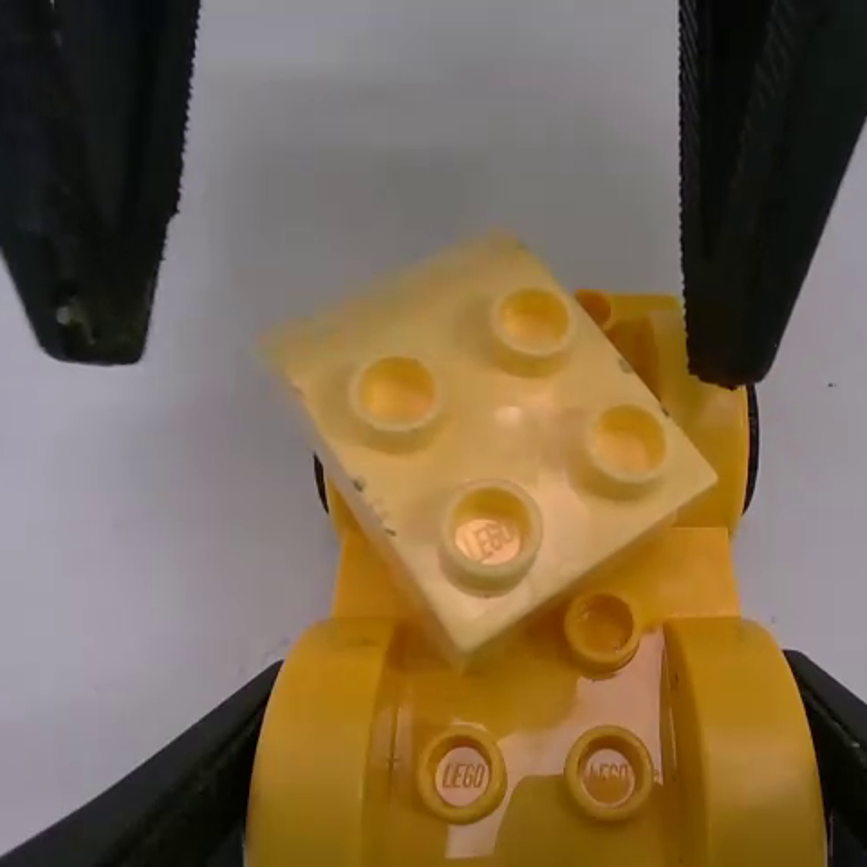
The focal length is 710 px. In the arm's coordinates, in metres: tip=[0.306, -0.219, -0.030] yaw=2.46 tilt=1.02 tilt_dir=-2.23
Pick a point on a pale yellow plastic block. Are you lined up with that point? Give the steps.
Pale yellow plastic block: pixel (499, 450)
Going straight down, the gripper lands at: (535, 696)
Offset right in the image ≈ -0.003 m
Offset up in the image ≈ 0.016 m
Image right, in the arm's axes = (cos(yaw), sin(yaw)) = (cos(2.46), sin(2.46)) = (-0.777, 0.630)
Image up, in the arm's axes = (-sin(yaw), cos(yaw)) = (-0.630, -0.777)
Move = offset right * image right + offset up * image up = -0.003 * (-0.777, 0.630) + 0.016 * (-0.630, -0.777) = (-0.008, -0.014) m
Target = tip + move = (0.306, -0.219) + (-0.008, -0.014) = (0.298, -0.233) m
Length of the move = sqrt((-0.008)^2 + (-0.014)^2) = 0.016 m
Lined up (within 0.02 m)? 0.016 < 0.02, so yes
